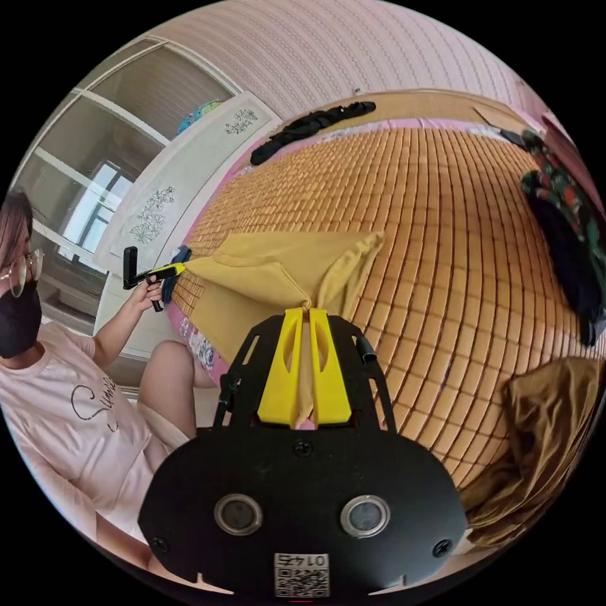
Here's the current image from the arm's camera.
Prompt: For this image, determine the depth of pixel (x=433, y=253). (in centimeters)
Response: Around 23.9 centimeters

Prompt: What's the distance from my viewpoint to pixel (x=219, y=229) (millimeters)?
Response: Around 726 millimeters

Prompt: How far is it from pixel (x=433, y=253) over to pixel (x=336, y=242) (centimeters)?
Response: Around 18.5 centimeters

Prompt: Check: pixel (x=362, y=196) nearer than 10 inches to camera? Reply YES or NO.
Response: NO

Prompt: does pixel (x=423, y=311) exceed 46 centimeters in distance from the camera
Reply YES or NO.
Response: NO

